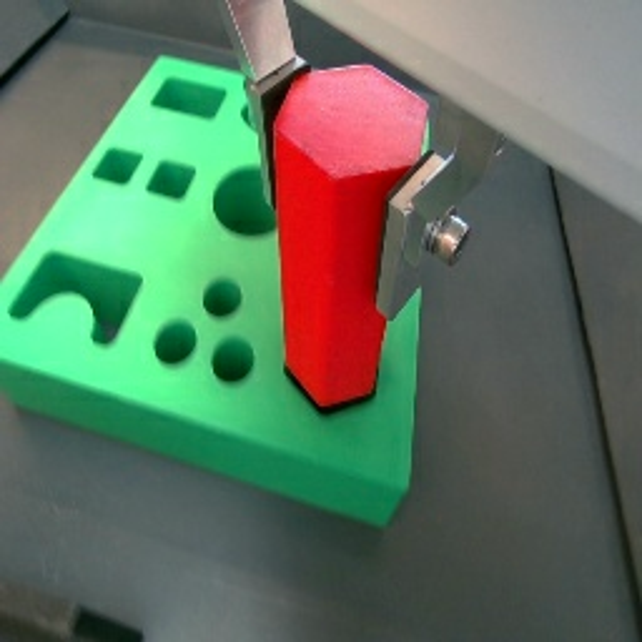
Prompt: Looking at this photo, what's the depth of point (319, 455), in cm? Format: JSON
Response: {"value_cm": 18.0}

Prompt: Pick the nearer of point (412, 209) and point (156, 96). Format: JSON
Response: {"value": "point (412, 209)"}

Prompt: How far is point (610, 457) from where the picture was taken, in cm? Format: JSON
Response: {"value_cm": 24.0}

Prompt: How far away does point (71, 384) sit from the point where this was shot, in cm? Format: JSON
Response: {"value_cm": 19.1}

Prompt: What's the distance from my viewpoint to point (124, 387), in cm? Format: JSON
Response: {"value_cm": 18.8}

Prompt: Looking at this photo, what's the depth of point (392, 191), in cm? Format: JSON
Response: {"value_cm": 11.6}

